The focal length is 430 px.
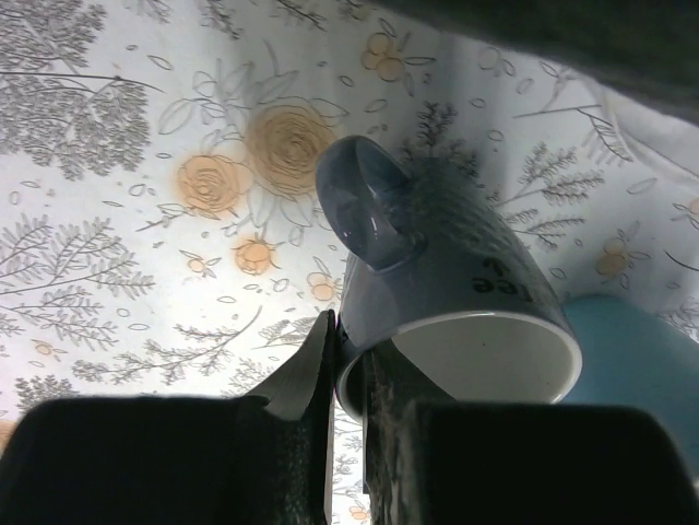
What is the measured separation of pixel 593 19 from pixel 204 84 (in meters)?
0.145

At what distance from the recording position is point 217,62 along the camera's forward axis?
164 mm

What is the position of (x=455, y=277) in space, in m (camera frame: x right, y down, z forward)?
(0.026, 0.002, 0.107)

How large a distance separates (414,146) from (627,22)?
0.084 m

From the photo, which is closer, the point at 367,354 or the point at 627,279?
the point at 367,354

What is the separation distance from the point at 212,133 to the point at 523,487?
7.05 inches

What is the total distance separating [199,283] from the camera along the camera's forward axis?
21.7 centimetres

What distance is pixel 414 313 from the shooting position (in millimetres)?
103

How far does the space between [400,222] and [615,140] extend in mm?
110

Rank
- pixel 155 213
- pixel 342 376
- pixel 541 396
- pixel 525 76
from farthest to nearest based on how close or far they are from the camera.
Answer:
pixel 155 213 → pixel 525 76 → pixel 541 396 → pixel 342 376

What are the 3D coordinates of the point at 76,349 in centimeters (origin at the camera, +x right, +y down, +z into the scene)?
(-15.9, 4.7, 24.3)

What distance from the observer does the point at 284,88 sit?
0.168 metres

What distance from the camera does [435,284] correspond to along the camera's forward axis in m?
0.107

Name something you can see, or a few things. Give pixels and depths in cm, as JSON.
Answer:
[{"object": "light blue mug", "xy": [639, 366], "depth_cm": 16.4}, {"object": "grey-blue mug", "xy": [448, 273], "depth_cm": 10.8}]

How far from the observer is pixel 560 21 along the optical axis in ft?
0.490

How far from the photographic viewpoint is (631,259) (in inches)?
7.88

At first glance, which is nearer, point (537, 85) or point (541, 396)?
point (541, 396)

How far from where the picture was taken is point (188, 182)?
7.44 inches
